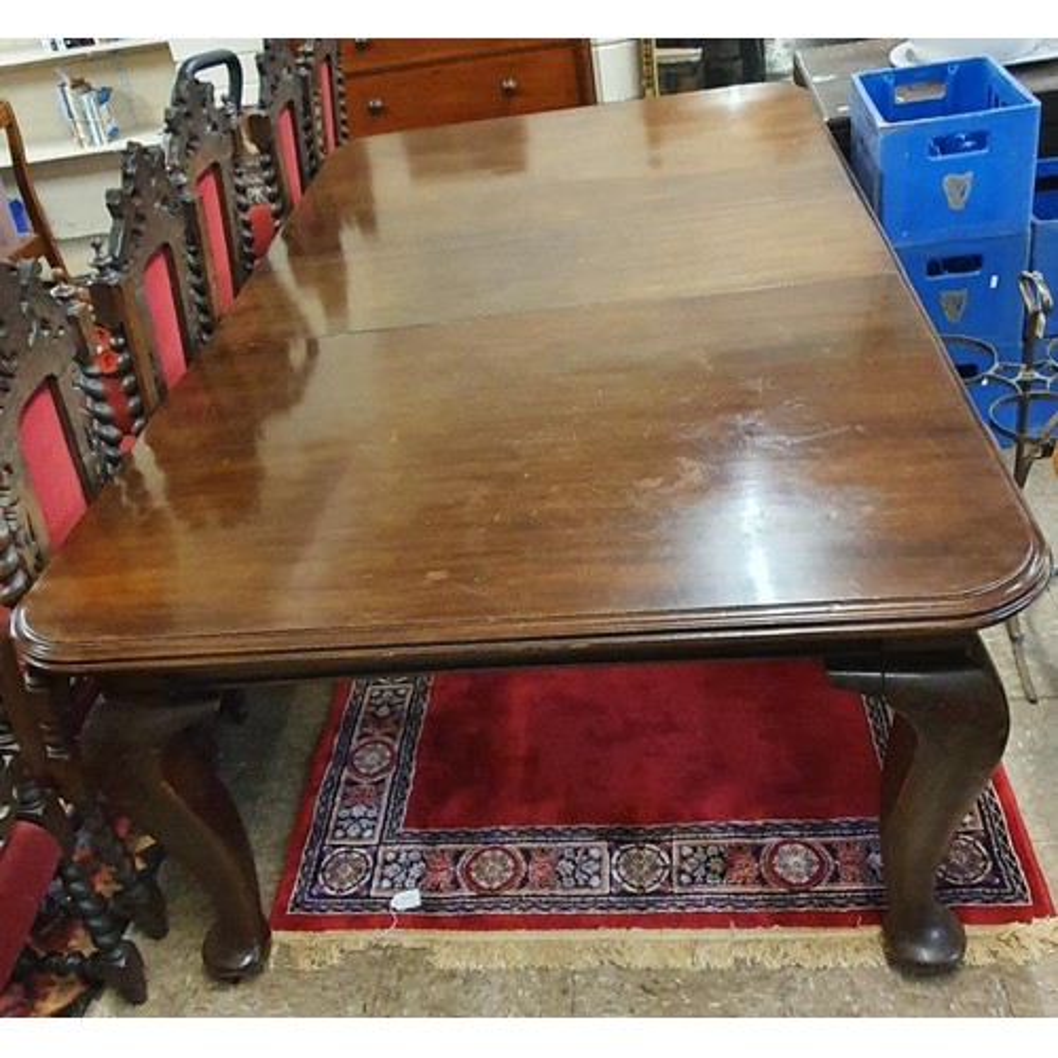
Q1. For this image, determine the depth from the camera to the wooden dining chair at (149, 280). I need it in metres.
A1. 3.05

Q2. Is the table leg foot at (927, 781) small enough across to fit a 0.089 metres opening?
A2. No.

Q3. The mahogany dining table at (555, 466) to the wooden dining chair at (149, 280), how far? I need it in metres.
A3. 1.00

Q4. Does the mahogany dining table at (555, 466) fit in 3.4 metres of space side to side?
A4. Yes.

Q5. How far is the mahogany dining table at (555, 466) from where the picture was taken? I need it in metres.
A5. 2.48

